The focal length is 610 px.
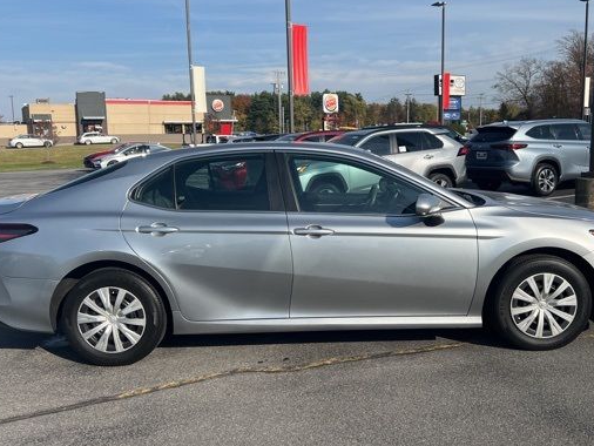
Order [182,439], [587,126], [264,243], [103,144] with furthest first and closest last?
[103,144]
[587,126]
[264,243]
[182,439]

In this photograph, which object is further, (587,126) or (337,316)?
(587,126)

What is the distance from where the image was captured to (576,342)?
461cm

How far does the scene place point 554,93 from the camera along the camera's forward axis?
6488 centimetres

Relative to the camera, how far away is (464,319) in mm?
4411

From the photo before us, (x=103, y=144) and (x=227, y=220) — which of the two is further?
(x=103, y=144)

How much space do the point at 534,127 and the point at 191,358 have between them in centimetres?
1102

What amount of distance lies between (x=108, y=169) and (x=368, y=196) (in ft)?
6.73

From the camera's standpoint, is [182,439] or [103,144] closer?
[182,439]

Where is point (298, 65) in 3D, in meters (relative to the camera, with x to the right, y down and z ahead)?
(0.06, -4.99, 19.15)

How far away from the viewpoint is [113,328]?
14.3 ft

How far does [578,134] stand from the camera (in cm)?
1343

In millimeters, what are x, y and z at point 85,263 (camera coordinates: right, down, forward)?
(-1470, 280, 4301)

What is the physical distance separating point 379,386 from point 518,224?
60.4 inches

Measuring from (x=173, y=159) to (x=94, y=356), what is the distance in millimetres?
1522

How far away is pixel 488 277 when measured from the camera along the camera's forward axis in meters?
4.33

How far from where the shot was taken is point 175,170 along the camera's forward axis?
179 inches

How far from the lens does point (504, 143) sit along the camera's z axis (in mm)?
13052

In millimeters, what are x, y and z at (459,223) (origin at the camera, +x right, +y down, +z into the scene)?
(1167, 4, 4328)

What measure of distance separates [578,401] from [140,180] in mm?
3287

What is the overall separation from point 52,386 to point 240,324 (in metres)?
1.30

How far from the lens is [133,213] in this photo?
4.38 metres

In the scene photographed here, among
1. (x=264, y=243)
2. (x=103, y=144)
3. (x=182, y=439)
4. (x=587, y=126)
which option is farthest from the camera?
(x=103, y=144)
